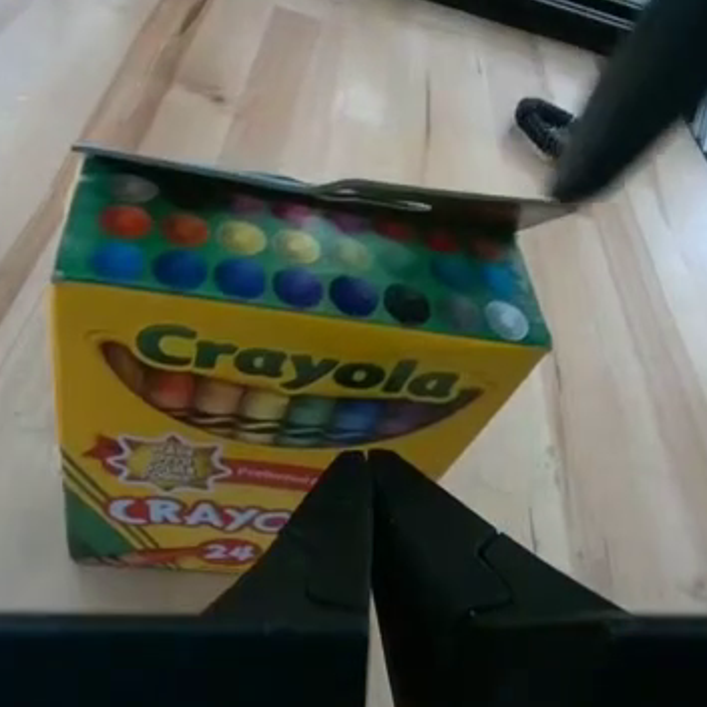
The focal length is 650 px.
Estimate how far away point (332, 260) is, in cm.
9.4
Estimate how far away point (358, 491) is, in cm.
8.8
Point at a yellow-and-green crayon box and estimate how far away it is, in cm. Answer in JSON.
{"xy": [296, 322], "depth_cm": 8.9}
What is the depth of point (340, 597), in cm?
6.1
